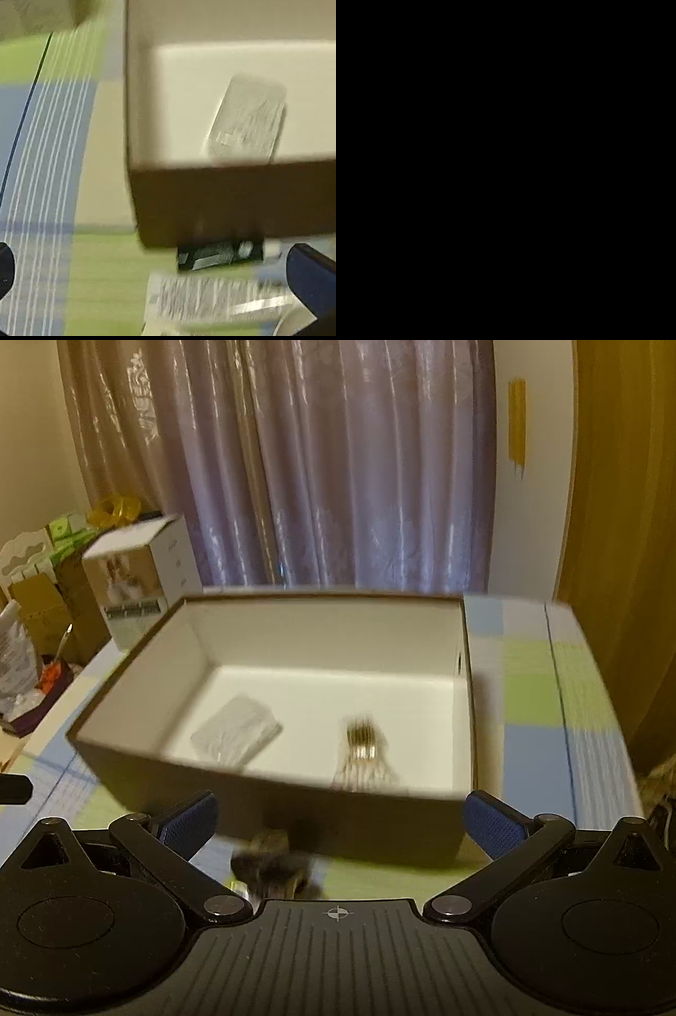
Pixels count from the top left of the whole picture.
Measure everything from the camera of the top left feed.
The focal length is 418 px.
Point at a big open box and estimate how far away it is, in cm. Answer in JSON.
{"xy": [314, 182], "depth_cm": 24.7}
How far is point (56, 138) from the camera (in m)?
0.397
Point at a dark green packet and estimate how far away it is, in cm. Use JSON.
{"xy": [217, 252], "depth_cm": 31.4}
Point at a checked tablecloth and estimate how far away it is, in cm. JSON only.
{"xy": [23, 136], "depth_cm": 40.1}
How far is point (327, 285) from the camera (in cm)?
10.3
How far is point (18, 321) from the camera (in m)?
0.291
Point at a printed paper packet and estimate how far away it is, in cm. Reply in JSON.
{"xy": [209, 295], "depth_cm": 30.0}
